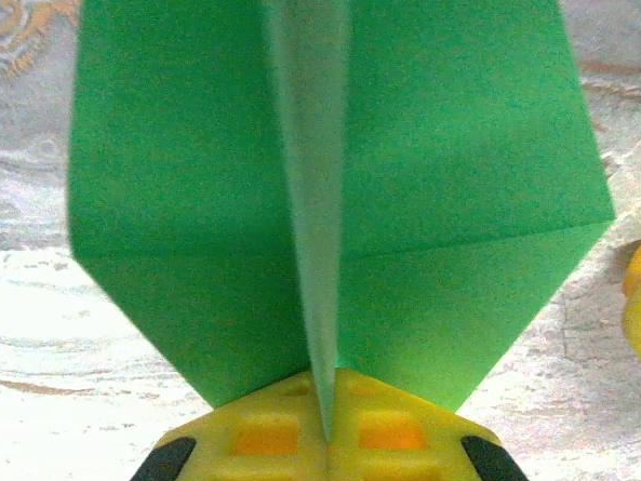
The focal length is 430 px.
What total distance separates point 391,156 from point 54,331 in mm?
86

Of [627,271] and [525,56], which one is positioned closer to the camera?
[525,56]

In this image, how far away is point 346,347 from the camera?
95 millimetres

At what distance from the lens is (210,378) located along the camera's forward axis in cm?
9.2

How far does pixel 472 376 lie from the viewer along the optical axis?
0.10 m

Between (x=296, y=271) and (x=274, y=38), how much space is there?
0.151 ft

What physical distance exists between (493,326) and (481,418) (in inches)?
1.63

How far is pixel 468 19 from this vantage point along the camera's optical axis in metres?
0.08

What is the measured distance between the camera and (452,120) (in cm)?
8.7

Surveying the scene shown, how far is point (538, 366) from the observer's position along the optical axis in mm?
120

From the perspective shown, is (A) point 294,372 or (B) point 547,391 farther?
(B) point 547,391

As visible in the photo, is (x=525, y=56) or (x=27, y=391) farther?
(x=27, y=391)

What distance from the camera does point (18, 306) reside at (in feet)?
0.31

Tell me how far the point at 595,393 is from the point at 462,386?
5.4 centimetres

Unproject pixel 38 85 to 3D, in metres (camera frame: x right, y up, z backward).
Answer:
(-0.053, 0.029, -0.078)

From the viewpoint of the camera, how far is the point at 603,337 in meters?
0.12

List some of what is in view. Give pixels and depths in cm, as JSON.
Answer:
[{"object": "paper plane", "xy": [185, 169], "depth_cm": 8.4}]

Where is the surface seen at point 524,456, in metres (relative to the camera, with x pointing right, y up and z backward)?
(0.064, -0.068, -0.133)
